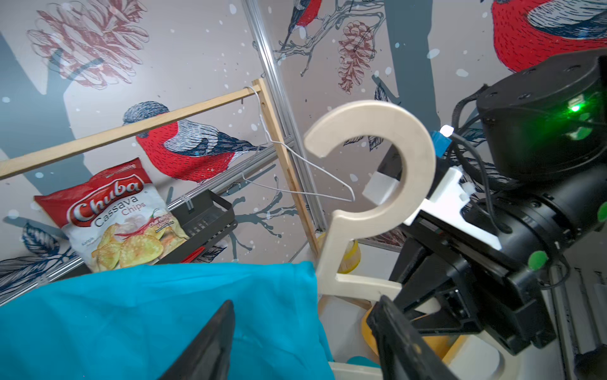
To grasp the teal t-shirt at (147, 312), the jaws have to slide left.
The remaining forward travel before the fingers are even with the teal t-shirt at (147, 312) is 2.7 cm.
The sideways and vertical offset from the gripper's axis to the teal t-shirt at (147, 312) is 10.2 cm to the left and 4.4 cm down.
